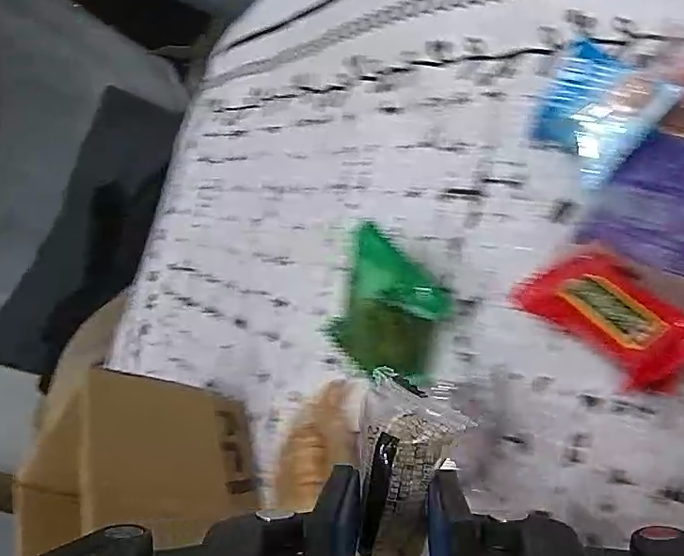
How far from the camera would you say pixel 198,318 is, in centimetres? 47.9cm from the camera.
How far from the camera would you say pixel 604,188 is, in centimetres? 20.0cm from the camera.
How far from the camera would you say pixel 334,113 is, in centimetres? 38.7cm from the camera.
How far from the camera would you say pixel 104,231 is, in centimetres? 180.3cm from the camera.
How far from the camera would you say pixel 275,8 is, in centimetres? 51.0cm from the camera.
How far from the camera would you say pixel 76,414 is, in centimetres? 36.4cm from the camera.
